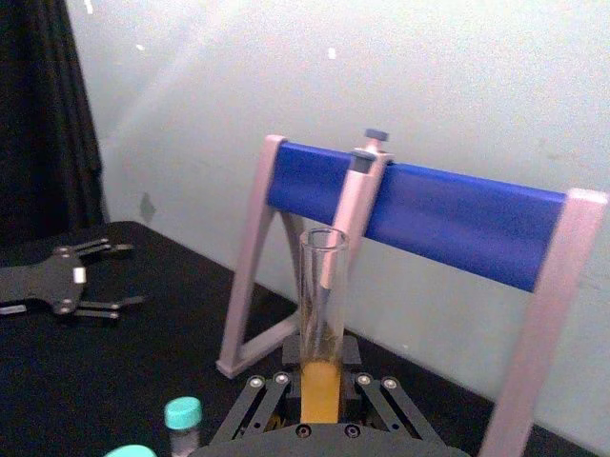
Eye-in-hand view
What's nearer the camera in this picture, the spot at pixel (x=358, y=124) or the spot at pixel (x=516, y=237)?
spot at pixel (x=516, y=237)
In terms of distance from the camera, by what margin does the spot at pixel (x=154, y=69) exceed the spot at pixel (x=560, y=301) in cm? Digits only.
44.9
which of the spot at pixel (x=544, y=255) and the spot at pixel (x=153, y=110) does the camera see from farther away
spot at pixel (x=153, y=110)
